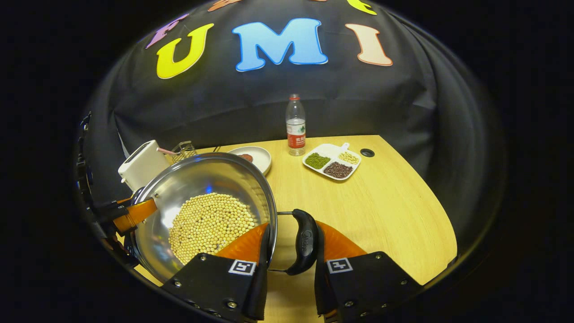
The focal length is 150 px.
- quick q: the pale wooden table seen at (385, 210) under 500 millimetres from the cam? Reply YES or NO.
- YES.
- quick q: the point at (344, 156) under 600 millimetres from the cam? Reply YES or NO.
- YES.
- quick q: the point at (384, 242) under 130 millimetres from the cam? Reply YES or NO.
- NO.
